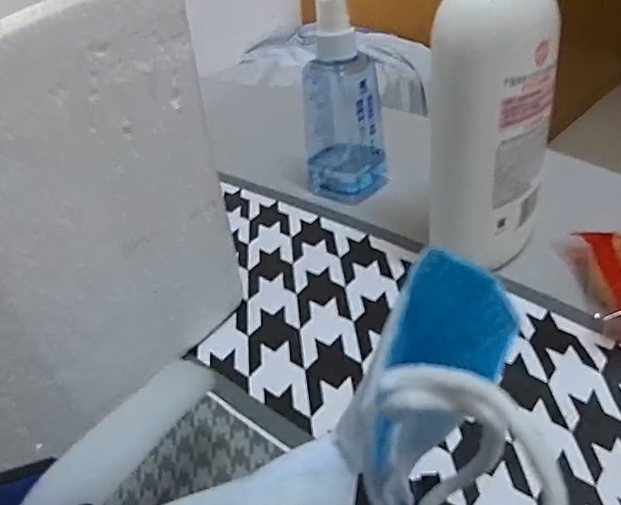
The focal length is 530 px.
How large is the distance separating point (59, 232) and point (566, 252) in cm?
24.3

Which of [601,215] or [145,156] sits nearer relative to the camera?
[145,156]

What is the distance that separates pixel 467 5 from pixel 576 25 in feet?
6.690

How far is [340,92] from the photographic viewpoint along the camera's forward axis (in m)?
0.289

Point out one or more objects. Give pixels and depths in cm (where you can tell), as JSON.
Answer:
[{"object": "blue spray bottle", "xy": [342, 107], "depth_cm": 29.5}, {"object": "blue face mask", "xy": [440, 320]}]

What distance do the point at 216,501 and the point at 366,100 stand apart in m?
0.230

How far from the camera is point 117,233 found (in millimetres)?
188

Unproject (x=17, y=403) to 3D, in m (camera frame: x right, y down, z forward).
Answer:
(-0.114, 0.050, 0.171)

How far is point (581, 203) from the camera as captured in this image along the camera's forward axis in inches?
11.58

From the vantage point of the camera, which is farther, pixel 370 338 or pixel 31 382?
pixel 370 338

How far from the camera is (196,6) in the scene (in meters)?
1.295

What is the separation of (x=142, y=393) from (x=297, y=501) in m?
0.056

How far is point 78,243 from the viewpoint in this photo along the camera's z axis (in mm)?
176

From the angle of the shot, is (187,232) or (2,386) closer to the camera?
(2,386)

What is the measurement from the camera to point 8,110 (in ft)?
0.457

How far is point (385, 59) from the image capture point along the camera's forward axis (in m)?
1.265

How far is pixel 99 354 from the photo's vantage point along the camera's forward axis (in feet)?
0.649

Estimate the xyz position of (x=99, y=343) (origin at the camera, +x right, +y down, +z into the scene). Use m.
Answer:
(-0.086, 0.033, 0.196)
